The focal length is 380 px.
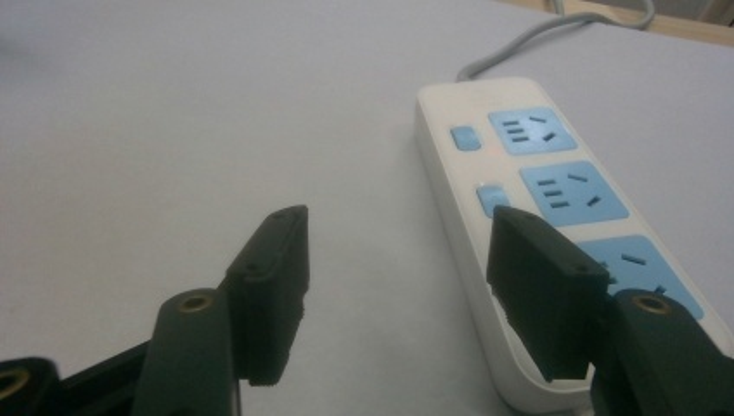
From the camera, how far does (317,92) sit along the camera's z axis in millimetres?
263

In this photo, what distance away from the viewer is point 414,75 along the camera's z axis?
27.3 cm

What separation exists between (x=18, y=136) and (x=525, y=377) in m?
0.317

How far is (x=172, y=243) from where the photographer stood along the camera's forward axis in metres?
0.183

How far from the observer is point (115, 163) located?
0.222 m

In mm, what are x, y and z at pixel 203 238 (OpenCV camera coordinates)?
(-80, 15, 185)

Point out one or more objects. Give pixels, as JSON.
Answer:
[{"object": "power strip", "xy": [530, 205]}]

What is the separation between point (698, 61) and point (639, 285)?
25.0 cm

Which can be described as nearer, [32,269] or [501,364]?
[501,364]

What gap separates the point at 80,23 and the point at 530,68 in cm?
39.6

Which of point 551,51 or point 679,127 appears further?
point 551,51

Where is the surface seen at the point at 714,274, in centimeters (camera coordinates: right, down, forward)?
(15.2, 2.9, 16.4)

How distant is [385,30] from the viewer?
31.9 cm

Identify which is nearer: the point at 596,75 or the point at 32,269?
the point at 32,269

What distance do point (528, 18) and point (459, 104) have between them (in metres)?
0.191

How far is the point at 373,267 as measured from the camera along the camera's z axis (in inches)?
6.75

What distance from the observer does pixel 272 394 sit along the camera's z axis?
0.453ft

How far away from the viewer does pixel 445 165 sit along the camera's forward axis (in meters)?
0.172
